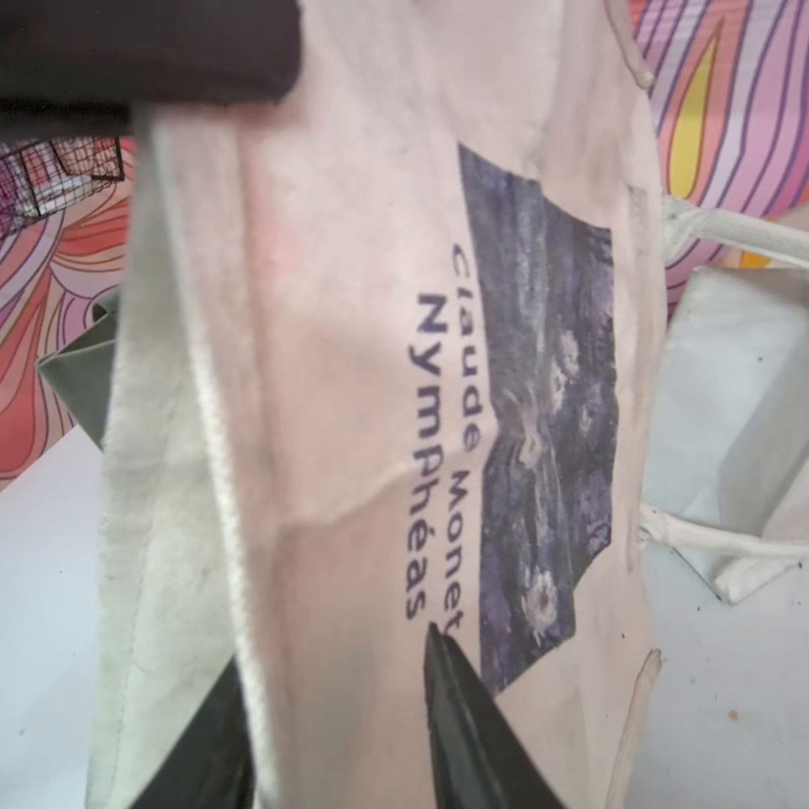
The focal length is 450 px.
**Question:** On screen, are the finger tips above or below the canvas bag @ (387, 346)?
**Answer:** Below.

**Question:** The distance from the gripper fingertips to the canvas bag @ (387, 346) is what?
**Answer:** Approx. 62 millimeters.

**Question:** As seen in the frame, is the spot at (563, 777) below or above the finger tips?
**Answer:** Below.

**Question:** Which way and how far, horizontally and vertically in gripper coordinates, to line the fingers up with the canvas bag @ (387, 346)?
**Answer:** Right: 7 millimeters, up: 56 millimeters.

